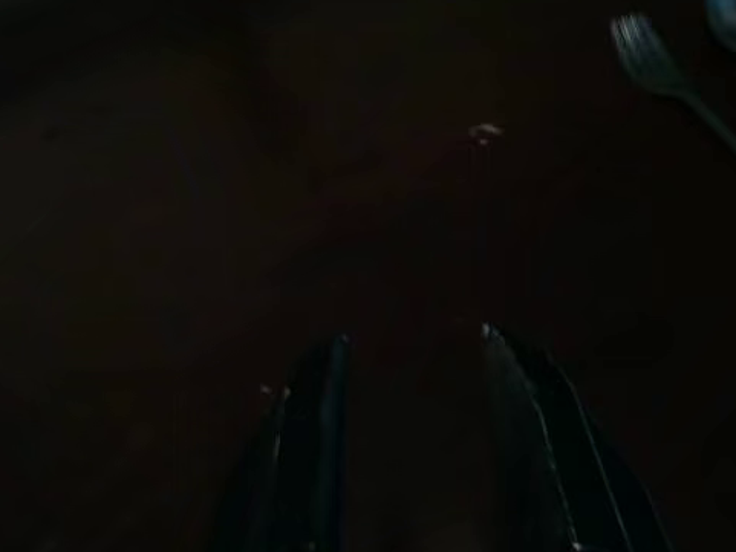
Pixel column 94, row 369 and pixel column 693, row 52 differ in depth, and the closer of them is pixel column 94, row 369.
The segment joining pixel column 430, row 315 and pixel column 513, row 242 has a length of 5 cm.
Measured point to point, pixel column 693, row 52 and pixel column 95, row 245 are 31 cm apart.
From where the picture was taken, pixel column 341, row 219 is about 28 cm away.
